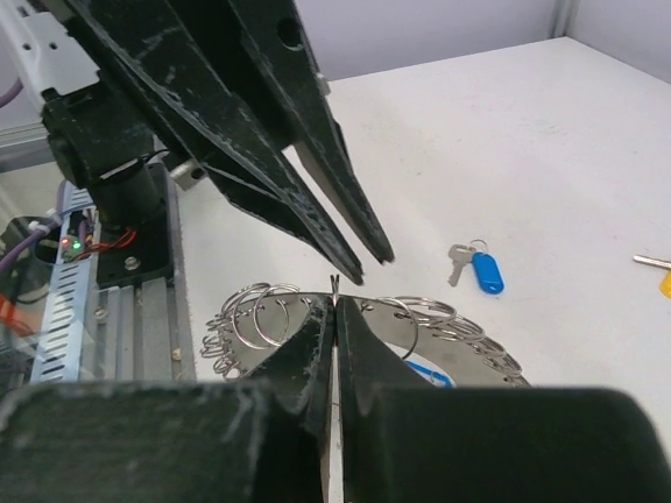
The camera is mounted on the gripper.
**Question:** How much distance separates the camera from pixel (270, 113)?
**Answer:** 16.4 centimeters

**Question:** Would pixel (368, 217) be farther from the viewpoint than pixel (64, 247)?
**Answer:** no

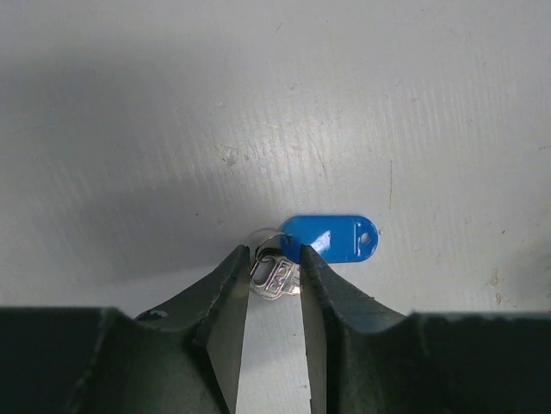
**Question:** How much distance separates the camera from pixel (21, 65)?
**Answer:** 11.8 centimeters

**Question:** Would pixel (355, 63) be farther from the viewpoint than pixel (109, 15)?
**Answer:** yes

